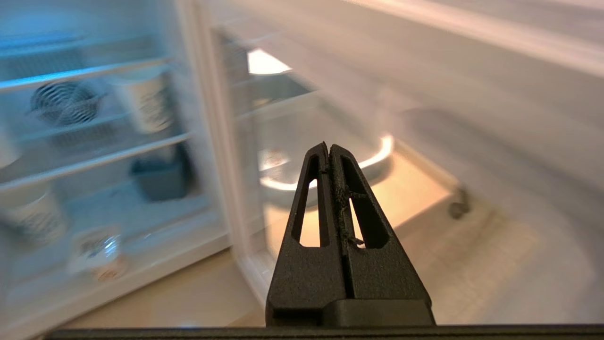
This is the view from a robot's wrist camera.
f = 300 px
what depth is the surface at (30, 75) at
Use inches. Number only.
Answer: 16.6
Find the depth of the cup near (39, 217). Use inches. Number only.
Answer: 18.3
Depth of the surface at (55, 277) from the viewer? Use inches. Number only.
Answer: 17.4
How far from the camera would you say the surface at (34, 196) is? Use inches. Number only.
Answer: 17.6
